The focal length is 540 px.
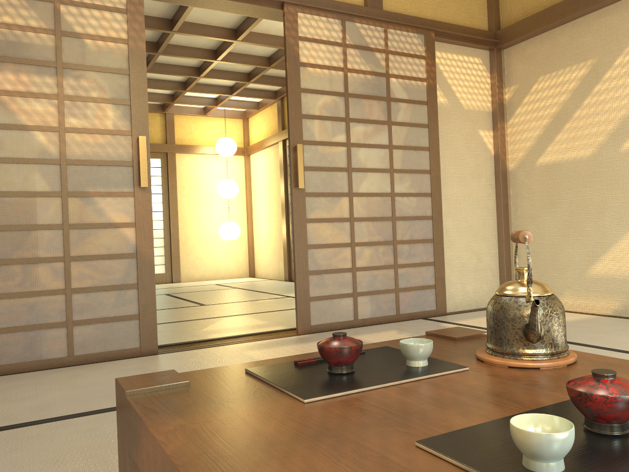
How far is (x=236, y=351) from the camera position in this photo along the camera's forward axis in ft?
10.5

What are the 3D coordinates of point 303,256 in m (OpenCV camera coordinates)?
(-0.07, 0.14, 3.73)

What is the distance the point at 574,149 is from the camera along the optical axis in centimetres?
419

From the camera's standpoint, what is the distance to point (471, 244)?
4.61m

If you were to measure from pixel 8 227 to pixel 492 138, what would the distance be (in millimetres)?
3783

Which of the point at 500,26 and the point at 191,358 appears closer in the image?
the point at 191,358

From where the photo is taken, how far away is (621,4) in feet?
12.6

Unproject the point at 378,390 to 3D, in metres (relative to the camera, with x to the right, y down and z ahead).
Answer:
(0.12, 0.30, 1.05)

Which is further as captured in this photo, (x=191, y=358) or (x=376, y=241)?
(x=376, y=241)

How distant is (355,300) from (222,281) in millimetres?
5462

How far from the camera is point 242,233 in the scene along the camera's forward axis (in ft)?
32.5

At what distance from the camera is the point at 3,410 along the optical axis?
86.3 inches

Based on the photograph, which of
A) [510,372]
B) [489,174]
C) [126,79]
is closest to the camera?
[510,372]

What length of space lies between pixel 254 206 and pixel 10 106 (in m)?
6.93

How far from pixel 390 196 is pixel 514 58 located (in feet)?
5.77

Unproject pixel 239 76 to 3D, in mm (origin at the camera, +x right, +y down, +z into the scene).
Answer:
(-1057, -2238, 7649)

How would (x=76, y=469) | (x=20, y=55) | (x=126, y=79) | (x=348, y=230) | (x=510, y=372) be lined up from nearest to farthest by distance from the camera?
1. (x=510, y=372)
2. (x=76, y=469)
3. (x=20, y=55)
4. (x=126, y=79)
5. (x=348, y=230)

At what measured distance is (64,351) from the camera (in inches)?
119

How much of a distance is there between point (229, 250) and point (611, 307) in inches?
271

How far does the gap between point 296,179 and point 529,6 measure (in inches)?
99.3

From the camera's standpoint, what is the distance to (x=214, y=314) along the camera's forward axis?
16.1 feet

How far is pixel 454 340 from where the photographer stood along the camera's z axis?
1.50m

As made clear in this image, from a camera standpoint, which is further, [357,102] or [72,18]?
[357,102]
